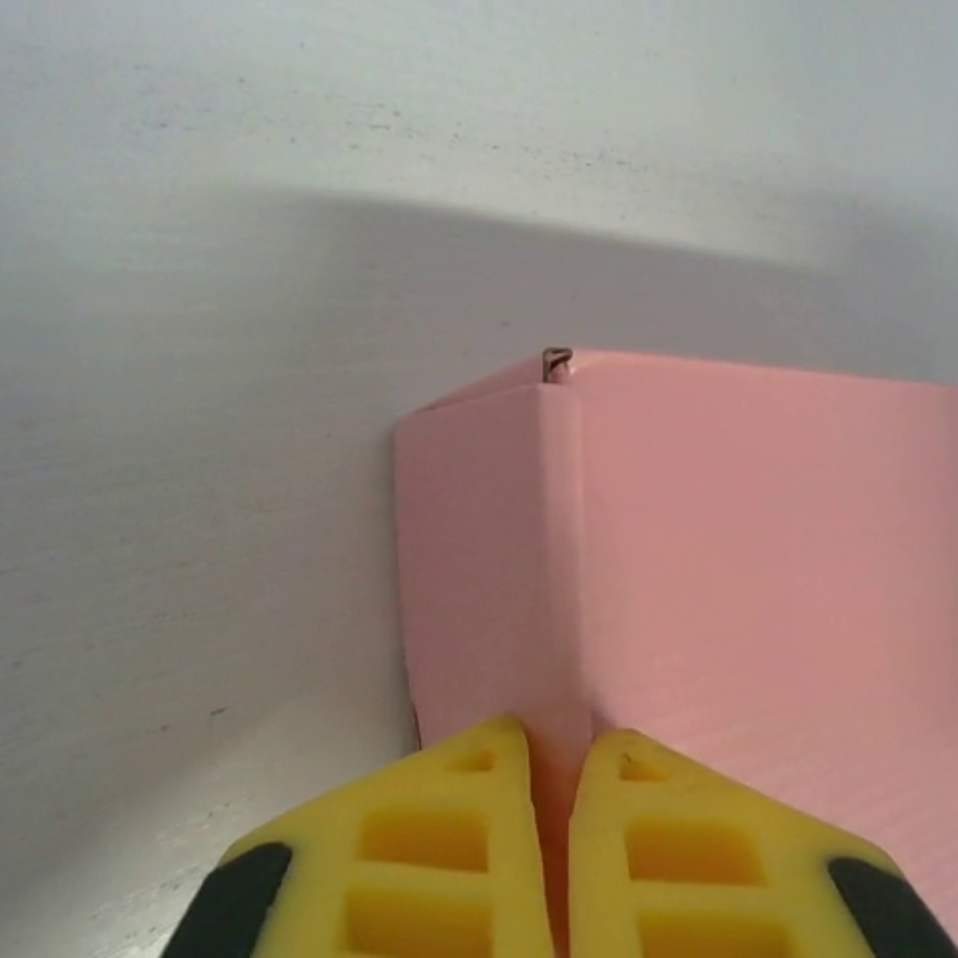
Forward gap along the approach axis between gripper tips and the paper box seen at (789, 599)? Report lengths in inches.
1.2
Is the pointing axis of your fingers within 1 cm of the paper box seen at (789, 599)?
no
